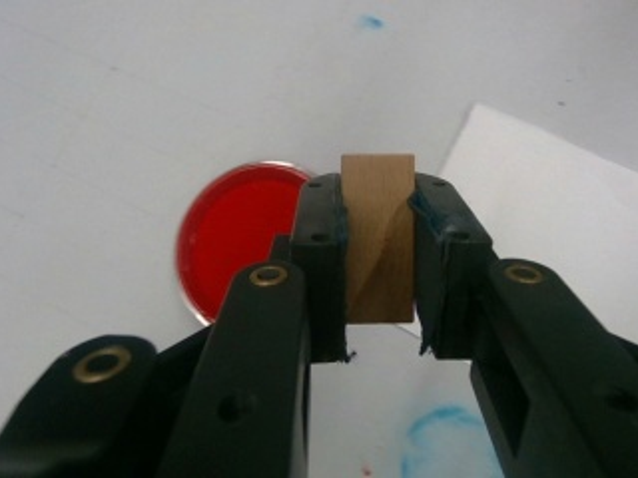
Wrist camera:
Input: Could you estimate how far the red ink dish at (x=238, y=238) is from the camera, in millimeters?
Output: 192mm
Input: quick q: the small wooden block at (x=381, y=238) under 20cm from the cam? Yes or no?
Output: Yes
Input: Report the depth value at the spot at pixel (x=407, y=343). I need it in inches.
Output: 7.2in
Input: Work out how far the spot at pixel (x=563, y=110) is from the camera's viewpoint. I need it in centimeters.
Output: 18.8cm
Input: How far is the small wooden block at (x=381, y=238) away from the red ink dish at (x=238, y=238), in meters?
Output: 0.112m
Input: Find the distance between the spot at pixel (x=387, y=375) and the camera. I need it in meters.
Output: 0.181m
